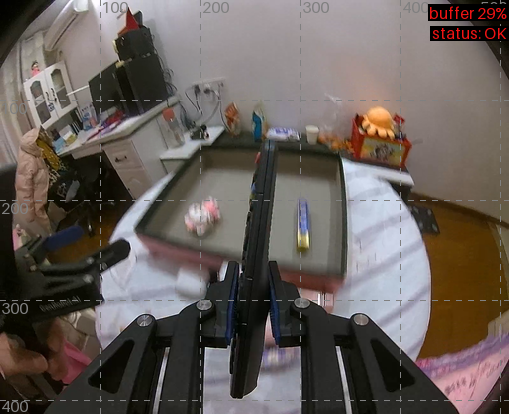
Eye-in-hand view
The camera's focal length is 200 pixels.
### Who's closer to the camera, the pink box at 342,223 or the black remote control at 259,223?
black remote control

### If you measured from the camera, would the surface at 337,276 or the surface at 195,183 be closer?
surface at 337,276

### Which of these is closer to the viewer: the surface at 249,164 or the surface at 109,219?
surface at 249,164

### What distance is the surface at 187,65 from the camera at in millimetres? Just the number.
935

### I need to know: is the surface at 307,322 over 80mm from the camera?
no

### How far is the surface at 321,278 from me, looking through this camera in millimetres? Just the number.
185

